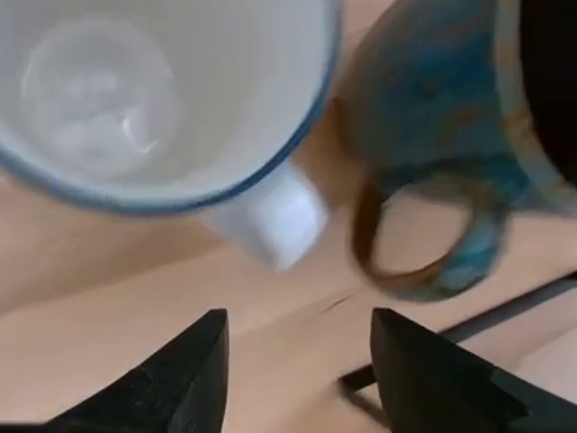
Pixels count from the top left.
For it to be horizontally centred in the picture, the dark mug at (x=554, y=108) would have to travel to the left.
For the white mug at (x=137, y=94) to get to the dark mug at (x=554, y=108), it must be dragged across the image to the right.
